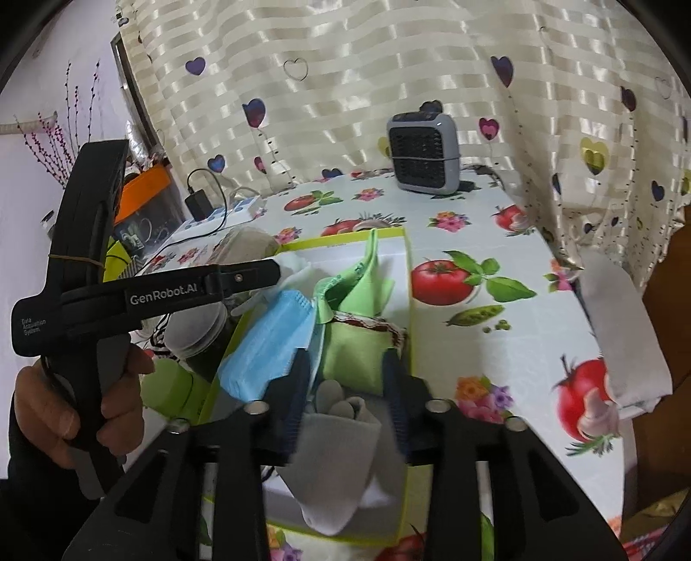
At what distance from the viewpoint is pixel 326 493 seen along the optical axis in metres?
0.099

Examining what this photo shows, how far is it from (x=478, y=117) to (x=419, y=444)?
56.8cm

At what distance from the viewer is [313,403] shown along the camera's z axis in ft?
0.474

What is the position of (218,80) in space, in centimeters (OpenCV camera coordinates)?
(-27.9, -46.6, 40.1)

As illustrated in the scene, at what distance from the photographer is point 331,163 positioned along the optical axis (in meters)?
0.542

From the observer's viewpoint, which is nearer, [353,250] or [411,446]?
[411,446]

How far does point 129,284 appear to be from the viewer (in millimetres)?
89

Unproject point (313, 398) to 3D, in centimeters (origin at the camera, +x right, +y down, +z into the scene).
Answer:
(-1.8, 6.4, 14.7)

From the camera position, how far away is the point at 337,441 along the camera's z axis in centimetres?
11.7

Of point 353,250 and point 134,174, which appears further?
point 134,174

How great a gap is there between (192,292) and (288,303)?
7.4 centimetres

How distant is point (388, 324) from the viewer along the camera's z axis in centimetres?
18.8

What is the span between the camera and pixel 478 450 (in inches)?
2.48

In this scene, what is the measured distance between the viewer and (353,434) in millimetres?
121

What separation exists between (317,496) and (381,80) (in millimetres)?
580

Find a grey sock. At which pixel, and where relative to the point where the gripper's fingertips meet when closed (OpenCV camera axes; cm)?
(340, 444), offset (-0.3, 4.1, -1.3)

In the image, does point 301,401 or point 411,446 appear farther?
point 301,401

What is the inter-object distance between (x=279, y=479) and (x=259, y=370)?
0.279 ft
